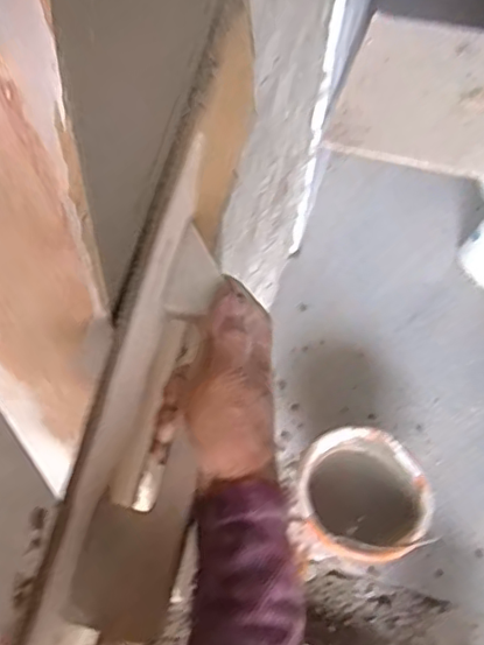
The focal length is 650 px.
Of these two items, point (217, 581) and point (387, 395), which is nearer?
point (217, 581)

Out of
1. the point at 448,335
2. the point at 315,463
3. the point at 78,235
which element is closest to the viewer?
the point at 78,235

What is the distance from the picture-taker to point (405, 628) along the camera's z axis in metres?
1.242

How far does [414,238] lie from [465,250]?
0.143 meters

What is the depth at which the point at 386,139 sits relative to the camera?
1.376m

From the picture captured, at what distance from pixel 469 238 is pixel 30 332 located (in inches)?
57.95

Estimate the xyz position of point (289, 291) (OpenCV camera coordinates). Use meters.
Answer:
(0.119, -0.077, 1.682)

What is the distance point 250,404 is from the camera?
1.235ft

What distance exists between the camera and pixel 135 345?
0.394 m

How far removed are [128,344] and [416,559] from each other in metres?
1.122

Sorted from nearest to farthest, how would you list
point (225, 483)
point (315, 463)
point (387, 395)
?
point (225, 483)
point (315, 463)
point (387, 395)

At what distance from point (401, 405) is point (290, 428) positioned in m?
0.257

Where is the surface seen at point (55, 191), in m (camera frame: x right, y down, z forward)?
(-0.087, -0.060, 0.302)

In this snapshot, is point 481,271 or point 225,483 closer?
point 225,483

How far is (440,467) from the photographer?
4.631 feet

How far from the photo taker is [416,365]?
1.568 meters

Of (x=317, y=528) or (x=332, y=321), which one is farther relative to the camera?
(x=332, y=321)

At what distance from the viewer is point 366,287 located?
1.727m

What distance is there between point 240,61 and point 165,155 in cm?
12.9

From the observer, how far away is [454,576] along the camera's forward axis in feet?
4.217

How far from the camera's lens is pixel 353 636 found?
126.5 centimetres

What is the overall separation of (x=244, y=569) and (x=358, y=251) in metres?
1.522

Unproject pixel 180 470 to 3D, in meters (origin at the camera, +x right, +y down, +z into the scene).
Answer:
(-0.037, 0.090, 0.384)
